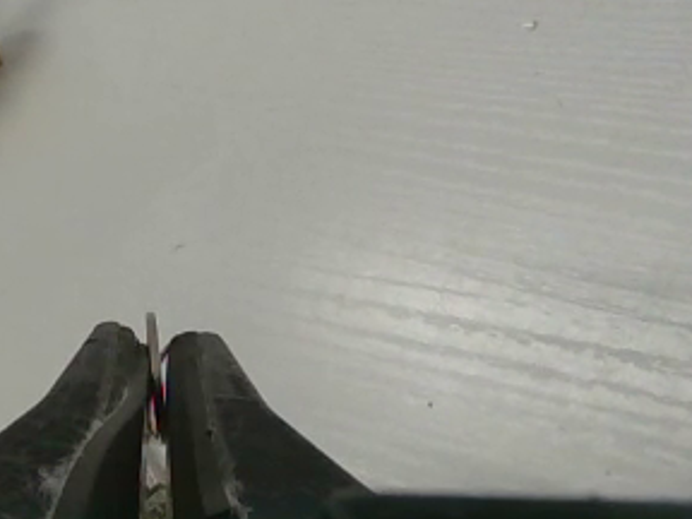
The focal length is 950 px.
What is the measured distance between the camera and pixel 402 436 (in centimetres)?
23.9

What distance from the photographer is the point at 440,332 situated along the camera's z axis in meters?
0.241

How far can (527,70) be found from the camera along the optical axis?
24.8 cm

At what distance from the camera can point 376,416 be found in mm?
243

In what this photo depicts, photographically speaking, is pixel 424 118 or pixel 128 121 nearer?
pixel 424 118

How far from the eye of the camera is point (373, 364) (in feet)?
0.809

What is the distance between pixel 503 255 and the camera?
0.784 feet

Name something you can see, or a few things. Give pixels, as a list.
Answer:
- thin key (152, 337)

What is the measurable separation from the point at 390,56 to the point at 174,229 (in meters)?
0.081

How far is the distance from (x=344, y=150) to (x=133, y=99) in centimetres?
8.2

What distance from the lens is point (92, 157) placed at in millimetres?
305

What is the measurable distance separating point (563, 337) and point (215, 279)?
98mm

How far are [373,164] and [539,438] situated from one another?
0.083 meters

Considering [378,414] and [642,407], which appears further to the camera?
[378,414]

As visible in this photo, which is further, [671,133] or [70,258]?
[70,258]

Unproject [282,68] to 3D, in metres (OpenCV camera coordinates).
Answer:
(-0.019, -0.057, 0.280)

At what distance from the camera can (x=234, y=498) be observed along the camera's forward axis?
0.260 ft

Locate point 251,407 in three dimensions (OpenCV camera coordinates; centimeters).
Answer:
(-1.1, 1.7, 10.7)
